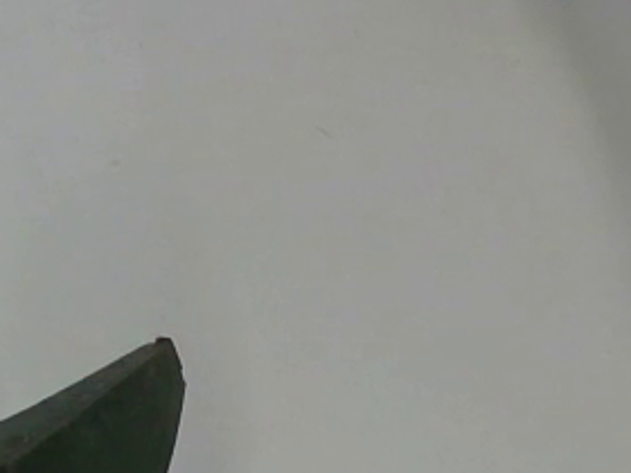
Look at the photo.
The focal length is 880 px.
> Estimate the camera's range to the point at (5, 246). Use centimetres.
It's 31.8 cm away.
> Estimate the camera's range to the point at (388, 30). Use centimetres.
It's 41.1 cm away.
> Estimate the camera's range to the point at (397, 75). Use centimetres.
It's 40.5 cm away.
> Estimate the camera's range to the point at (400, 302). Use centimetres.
It's 37.3 cm away.
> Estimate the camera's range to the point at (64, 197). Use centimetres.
It's 33.1 cm away.
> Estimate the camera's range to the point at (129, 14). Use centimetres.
It's 36.1 cm away.
